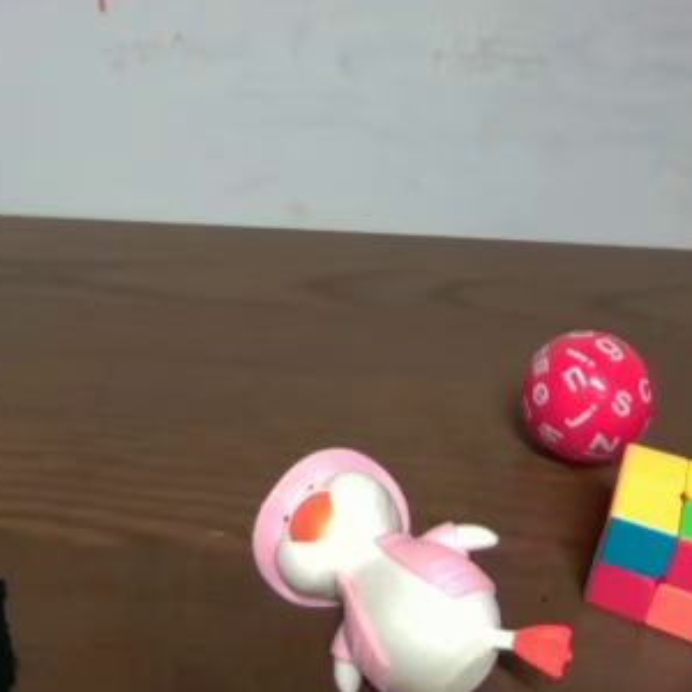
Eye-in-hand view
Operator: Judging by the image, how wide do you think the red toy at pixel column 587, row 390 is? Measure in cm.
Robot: 5.9 cm
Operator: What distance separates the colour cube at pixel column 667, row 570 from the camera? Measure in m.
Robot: Roughly 0.278 m from the viewpoint.
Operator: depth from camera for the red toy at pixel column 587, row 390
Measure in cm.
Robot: The red toy at pixel column 587, row 390 sits about 34.5 cm away.
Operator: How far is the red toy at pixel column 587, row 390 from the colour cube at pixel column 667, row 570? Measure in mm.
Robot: My estimate is 93 mm.
